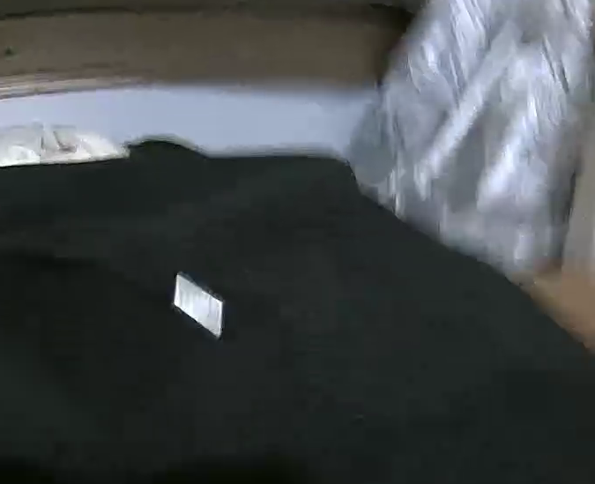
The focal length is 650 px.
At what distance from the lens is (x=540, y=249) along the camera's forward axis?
1.032m

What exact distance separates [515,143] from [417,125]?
0.492 feet

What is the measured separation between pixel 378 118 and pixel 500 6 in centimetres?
26.9

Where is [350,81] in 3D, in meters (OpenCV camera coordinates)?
(0.082, -0.246, 0.996)

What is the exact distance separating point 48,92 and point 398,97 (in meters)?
0.488

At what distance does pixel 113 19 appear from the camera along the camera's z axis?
83.5 centimetres

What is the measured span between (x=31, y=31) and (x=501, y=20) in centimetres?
66.9

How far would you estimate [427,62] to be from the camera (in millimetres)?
956

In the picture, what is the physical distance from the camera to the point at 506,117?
964mm

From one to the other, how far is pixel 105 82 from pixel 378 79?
410mm

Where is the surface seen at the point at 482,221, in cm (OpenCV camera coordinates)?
(28.1, -3.7, 99.1)

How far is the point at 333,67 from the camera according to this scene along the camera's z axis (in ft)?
3.214

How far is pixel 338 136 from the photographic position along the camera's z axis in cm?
101.1

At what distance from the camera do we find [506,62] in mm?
958

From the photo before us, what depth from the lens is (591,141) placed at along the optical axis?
97.6cm

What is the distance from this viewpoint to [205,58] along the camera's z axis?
2.957ft

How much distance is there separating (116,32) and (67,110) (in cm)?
12.4

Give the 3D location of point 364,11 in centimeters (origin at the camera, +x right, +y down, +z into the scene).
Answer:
(10.4, -35.1, 96.7)
